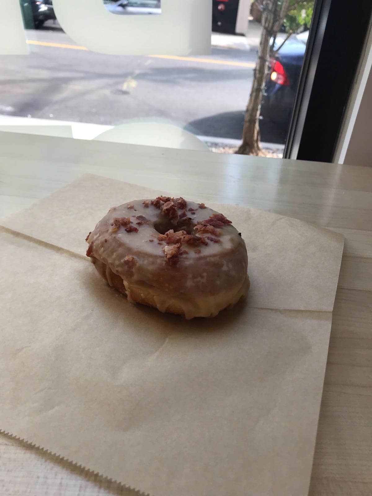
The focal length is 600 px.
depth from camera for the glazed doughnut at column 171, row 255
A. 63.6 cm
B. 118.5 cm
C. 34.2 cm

C

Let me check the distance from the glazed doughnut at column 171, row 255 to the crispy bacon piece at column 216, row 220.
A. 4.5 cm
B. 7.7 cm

A

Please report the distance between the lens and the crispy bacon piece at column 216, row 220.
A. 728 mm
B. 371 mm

B

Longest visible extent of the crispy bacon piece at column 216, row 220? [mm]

19 mm

